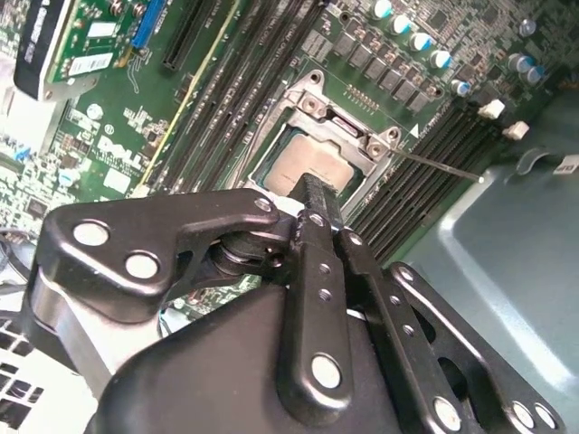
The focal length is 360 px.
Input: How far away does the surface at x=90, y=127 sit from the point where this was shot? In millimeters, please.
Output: 205 millimeters.
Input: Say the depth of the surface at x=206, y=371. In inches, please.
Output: 2.3 inches.
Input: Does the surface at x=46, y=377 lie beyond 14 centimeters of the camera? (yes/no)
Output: Yes.
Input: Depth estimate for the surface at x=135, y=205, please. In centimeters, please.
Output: 8.2 centimeters.
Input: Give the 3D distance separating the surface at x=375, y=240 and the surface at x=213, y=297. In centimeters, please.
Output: 12.4 centimeters.
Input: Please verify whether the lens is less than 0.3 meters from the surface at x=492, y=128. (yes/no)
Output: Yes.
